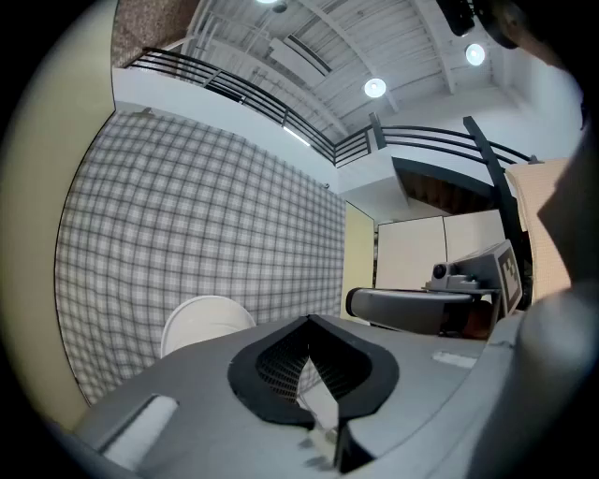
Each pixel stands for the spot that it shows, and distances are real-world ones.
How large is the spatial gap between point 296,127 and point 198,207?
2.344m

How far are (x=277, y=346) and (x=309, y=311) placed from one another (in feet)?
3.124

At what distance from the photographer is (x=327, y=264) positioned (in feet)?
3.526

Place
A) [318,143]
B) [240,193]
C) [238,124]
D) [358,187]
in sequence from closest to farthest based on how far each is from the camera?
1. [240,193]
2. [238,124]
3. [358,187]
4. [318,143]

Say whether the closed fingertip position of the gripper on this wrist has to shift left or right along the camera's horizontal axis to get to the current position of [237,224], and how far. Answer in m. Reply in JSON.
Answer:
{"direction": "left", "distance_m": 0.325}

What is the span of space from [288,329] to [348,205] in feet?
4.751

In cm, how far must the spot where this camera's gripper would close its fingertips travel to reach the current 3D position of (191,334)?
43.3

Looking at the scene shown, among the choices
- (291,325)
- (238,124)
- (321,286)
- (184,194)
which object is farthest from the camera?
(238,124)

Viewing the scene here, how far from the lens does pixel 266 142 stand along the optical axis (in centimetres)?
153.3

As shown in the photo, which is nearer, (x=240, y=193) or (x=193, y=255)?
(x=193, y=255)

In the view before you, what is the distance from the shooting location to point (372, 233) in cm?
175.7

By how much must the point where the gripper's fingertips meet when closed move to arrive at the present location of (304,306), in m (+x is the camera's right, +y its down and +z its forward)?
(0.003, 0.379, 0.780)

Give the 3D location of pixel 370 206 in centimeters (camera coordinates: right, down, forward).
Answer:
(131.9, -69.5, 258.0)

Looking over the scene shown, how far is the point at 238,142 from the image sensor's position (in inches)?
25.70

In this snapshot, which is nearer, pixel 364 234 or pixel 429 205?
pixel 364 234

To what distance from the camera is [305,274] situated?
91.6cm

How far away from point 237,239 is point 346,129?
4411 millimetres

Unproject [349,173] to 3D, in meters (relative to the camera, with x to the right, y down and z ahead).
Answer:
(0.818, -1.198, 2.275)

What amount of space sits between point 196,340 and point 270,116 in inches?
102.79

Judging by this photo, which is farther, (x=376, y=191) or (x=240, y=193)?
(x=376, y=191)

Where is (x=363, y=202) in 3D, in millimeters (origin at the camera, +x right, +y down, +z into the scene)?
(1146, -740, 2502)

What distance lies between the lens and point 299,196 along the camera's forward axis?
3.043 ft

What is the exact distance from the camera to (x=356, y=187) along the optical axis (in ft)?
7.043

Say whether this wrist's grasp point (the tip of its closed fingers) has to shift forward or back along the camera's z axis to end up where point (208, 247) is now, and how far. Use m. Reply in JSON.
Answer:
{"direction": "forward", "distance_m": 0.437}

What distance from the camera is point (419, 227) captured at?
57.45 inches

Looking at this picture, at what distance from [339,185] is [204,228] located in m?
2.348

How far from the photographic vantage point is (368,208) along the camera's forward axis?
2662 millimetres
